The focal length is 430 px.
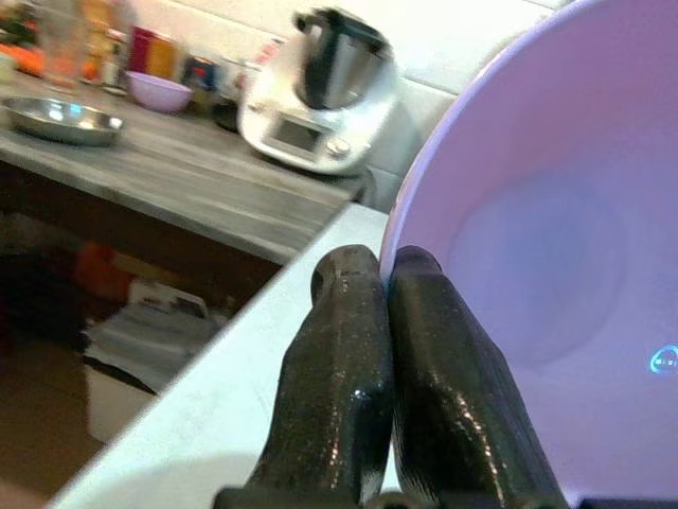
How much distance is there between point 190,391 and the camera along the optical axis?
0.245 meters

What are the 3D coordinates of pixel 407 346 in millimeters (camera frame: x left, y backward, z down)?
(-11, -65, 15)

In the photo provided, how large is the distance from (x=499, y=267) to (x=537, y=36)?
0.071 metres

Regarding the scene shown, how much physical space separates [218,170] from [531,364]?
2.102 feet

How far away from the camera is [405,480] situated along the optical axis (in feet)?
0.221

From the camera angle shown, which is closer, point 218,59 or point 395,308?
point 395,308

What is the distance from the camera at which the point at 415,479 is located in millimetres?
64

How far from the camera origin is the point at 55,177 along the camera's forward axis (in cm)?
50.6

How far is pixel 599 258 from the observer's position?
0.136 m

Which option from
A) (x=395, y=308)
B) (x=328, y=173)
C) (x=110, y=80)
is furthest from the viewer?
(x=110, y=80)

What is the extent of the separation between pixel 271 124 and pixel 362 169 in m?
0.233

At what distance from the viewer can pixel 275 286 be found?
1.316ft

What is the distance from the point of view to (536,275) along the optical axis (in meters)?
0.134

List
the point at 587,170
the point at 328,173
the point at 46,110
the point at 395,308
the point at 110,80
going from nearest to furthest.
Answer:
the point at 395,308 < the point at 587,170 < the point at 46,110 < the point at 328,173 < the point at 110,80

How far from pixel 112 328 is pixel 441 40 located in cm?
100.8

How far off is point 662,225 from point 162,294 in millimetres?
1077

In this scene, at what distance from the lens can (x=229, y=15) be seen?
43.96 inches

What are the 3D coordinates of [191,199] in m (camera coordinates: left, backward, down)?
(0.182, -0.536, -0.061)

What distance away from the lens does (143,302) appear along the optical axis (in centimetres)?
107.0

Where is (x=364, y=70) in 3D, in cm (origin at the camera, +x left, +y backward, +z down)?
(-5.7, -87.3, -36.3)

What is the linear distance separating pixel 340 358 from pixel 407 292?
0.064 ft

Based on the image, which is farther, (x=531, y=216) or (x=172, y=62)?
(x=172, y=62)

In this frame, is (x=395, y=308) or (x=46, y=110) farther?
(x=46, y=110)
